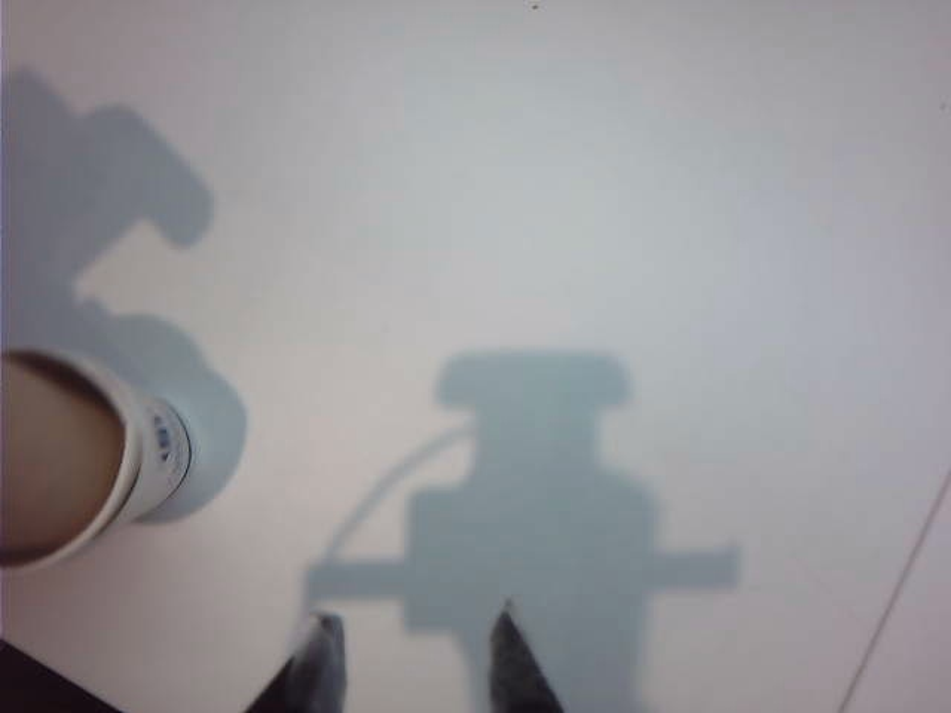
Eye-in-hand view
Which side would I find the cups seen at (x=150, y=447) on relative to my fingers, left or right?
left
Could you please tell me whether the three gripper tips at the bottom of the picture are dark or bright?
Only two gripper tips are visible at the bottom, and they look dark.
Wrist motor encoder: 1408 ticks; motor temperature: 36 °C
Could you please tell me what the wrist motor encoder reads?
The wrist motor encoder reads 1408 ticks.
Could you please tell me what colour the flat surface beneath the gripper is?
The surface is white, with greyish shadows falling across it.
What's the forward offset of the cups seen at (x=150, y=447) from the fingertips along the tool axis (m)? Leave out the unit.
0.127
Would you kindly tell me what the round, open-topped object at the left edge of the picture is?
A cup
